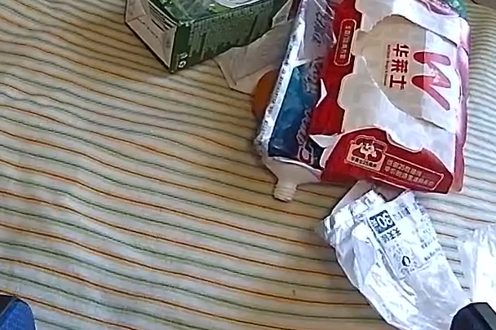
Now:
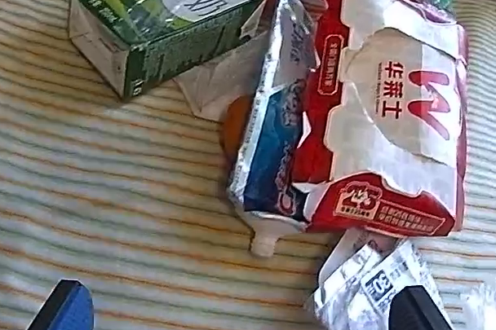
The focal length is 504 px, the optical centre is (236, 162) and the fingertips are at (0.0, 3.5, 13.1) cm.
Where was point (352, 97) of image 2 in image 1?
[362, 68]
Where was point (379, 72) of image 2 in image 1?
[388, 52]
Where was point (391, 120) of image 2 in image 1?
[396, 90]
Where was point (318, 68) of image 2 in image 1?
[334, 44]
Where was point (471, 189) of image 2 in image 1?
[475, 164]
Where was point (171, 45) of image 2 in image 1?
[212, 25]
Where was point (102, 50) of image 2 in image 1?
[153, 29]
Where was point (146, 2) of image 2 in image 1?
out of view
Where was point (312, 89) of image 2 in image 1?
[328, 61]
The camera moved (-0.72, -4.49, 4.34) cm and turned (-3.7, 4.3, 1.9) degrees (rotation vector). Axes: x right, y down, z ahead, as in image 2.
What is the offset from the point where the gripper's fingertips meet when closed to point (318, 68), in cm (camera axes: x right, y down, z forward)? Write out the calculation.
Match in image 1: (334, 44)
Lens distortion: small
With the camera's turn undone = (334, 44) rotated by (3.7, -4.3, -1.9) degrees = (292, 8)
Parallax in y = 8 − 68 = -60 px
Pixels from centre = 8 − 162 = -154 px
Depth = (focal length × move down − pixels from centre × move ahead) / parallax = (504 × (-4.49) − (-154) × 4.34) / (-60) = (-2262.96 − (-668.36)) / (-60) = -1594.6 / (-60) = 26.6 cm
Right of the camera ≈ 4.4 cm
Down from the camera ≈ -5.1 cm
Offset = (right, down, depth) − fingertips = (4.4, -5.1, 26.6) − (0.0, 3.5, 13.1) = (4.4, -8.6, 13.5) cm
Between the fingers? no
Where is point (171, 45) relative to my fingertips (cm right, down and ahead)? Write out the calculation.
Match in image 1: (212, 25)
Lens distortion: small
With the camera's turn undone = (212, 25) rotated by (3.7, -4.3, -1.9) degrees = (168, -10)
Parallax in y = -10 − 45 = -55 px
Pixels from centre = -10 − 162 = -172 px
Depth = (focal length × move down − pixels from centre × move ahead) / parallax = (504 × (-4.49) − (-172) × 4.34) / (-55) = (-2262.96 − (-746.48)) / (-55) = -1516.48 / (-55) = 27.6 cm
Right of the camera ≈ -3.6 cm
Down from the camera ≈ -6.6 cm
Offset = (right, down, depth) − fingertips = (-3.6, -6.6, 27.6) − (0.0, 3.5, 13.1) = (-3.6, -10.1, 14.5) cm
Between the fingers? no
